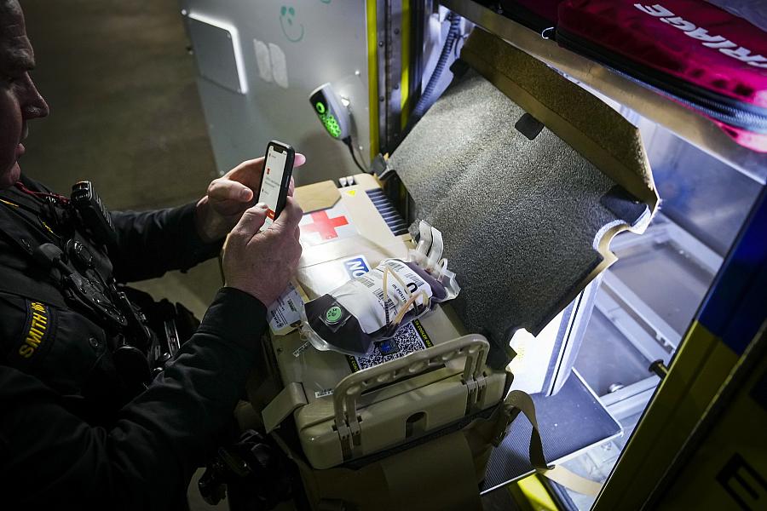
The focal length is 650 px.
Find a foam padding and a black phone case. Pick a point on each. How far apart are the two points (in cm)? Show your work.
Foam padding: pixel (504, 209), depth ≈ 95.8 cm
Black phone case: pixel (285, 175), depth ≈ 100.4 cm
Difference in the image plane ≈ 33.4 cm
Depth difference = 100.4 − 95.8 = 4.6 cm
Total distance = √(difference in the image plane² + depth difference²) = √(33.4² + 4.6²) = 33.7 cm
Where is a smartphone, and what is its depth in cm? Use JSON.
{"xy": [275, 179], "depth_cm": 102.8}
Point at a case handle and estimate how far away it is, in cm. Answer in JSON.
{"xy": [401, 371], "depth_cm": 81.4}
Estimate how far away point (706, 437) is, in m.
0.693
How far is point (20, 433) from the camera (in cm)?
73.3
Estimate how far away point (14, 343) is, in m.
0.799
